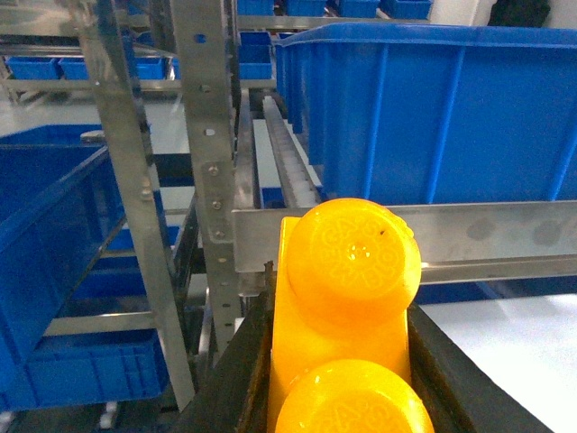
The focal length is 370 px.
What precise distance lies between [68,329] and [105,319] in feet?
0.179

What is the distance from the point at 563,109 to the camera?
0.338 m

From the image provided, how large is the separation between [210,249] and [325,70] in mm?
291

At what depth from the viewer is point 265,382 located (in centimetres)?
7.7

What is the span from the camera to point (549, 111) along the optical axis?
338 mm

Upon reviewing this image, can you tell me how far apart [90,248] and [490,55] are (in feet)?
2.130

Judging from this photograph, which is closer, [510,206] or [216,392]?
[216,392]

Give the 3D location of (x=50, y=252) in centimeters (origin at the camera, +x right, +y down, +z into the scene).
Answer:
(-33.6, 3.8, 50.0)

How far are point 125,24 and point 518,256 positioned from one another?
18.79 inches

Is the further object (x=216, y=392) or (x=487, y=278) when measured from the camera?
(x=487, y=278)

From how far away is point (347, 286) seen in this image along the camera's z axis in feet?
0.222

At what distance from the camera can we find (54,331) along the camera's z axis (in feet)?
1.760

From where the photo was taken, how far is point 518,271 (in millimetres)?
420

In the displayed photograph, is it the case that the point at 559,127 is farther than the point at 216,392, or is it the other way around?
the point at 559,127

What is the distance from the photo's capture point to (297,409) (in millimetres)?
63

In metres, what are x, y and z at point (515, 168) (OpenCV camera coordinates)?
(0.224, -0.057, 0.363)

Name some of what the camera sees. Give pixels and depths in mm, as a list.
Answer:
- large blue bin (433,108): 323 mm
- orange-yellow two-stud block (347,308): 69 mm

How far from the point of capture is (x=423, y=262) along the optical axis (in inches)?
15.79
